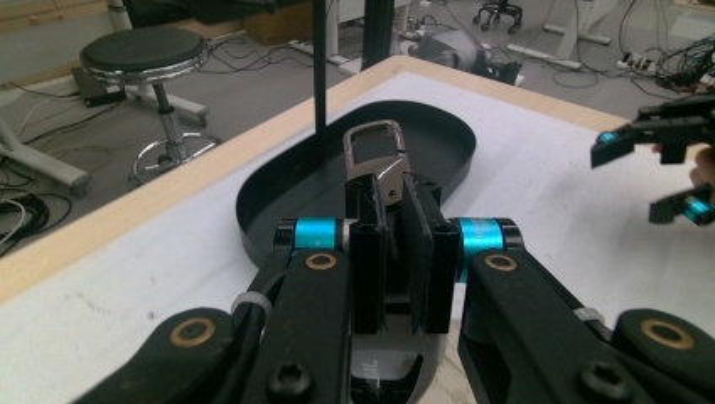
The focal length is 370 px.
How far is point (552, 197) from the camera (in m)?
0.39
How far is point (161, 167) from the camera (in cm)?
124.5
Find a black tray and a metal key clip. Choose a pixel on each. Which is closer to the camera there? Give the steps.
Black tray: pixel (294, 187), depth ≈ 37.5 cm
Metal key clip: pixel (388, 167), depth ≈ 11.6 cm
Depths: 11.6 < 37.5
Answer: metal key clip
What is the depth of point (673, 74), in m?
2.28
